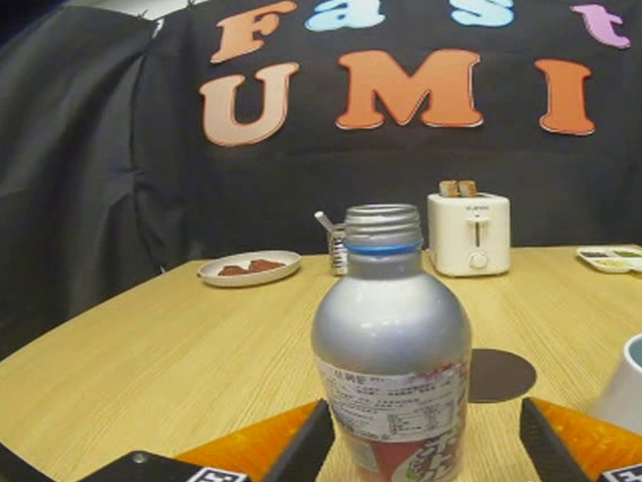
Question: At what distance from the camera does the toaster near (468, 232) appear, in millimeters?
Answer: 538

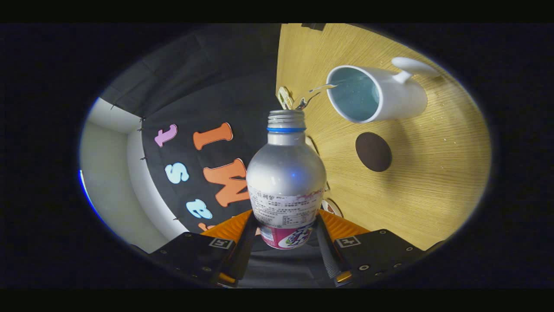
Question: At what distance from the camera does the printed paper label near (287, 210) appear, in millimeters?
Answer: 93

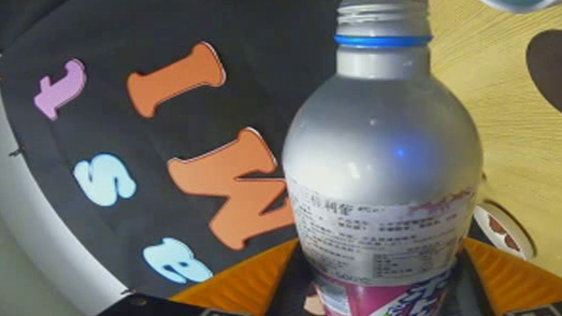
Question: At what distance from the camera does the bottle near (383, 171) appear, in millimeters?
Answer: 83

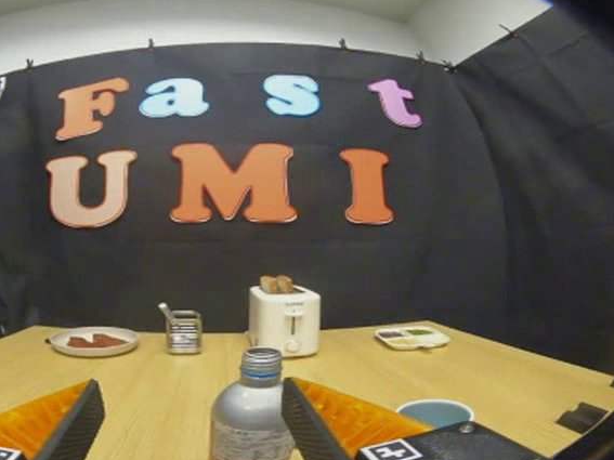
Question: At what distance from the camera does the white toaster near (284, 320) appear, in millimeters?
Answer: 641

